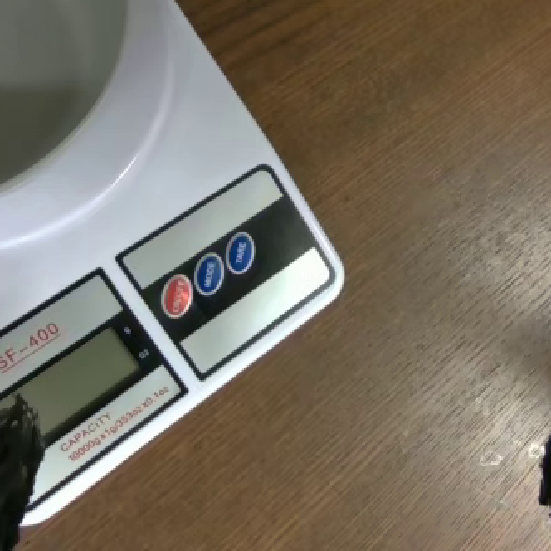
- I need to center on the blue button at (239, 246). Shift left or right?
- left
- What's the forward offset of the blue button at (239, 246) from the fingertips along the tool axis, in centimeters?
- 11.7 cm
